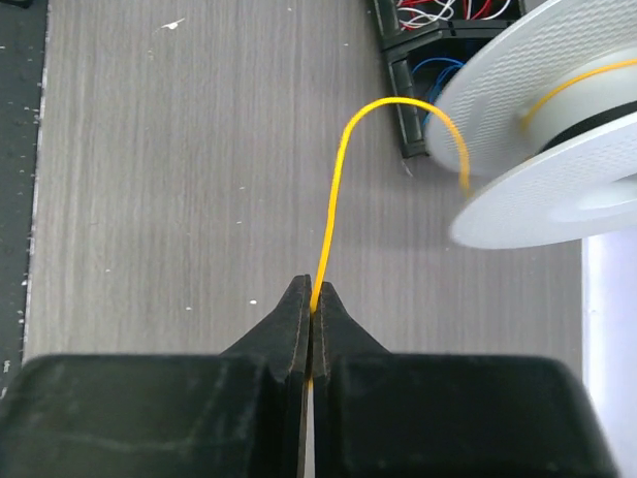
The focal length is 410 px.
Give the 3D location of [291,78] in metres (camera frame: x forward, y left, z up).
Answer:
(0.430, 0.029, 0.171)

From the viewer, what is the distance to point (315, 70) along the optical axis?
442mm

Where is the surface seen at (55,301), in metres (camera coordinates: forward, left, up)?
(0.337, 0.221, -0.053)

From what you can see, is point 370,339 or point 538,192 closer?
point 370,339

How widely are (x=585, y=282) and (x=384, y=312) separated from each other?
1.220 ft

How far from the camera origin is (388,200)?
0.473 metres

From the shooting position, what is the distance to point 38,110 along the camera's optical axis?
337 mm

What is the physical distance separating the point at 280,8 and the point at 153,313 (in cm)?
33.7

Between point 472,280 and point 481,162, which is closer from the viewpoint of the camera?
point 481,162

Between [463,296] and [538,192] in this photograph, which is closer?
[538,192]

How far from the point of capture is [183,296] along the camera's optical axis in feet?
1.241

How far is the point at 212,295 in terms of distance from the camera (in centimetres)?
38.9

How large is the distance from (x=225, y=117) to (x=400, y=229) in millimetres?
232

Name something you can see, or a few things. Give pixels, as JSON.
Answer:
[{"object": "cable", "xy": [335, 187]}]

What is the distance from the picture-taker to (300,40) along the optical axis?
43.6cm

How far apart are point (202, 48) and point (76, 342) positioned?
11.62 inches

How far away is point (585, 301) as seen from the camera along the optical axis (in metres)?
0.617

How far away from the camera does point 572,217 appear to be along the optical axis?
0.779 ft
